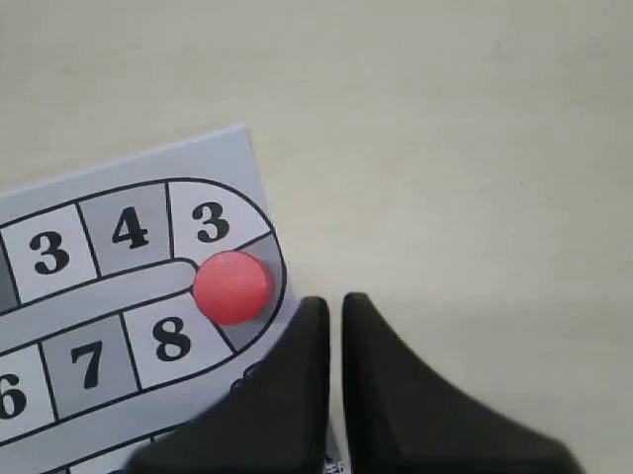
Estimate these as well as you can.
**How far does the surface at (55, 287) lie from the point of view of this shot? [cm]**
About 27.1 centimeters

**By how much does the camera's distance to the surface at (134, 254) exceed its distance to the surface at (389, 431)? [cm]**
About 21.4 centimeters

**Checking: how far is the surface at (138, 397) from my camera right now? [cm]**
About 26.5 centimeters

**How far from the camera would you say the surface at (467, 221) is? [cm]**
About 28.2 centimeters

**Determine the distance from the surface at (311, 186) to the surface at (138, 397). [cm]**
About 14.9 centimeters

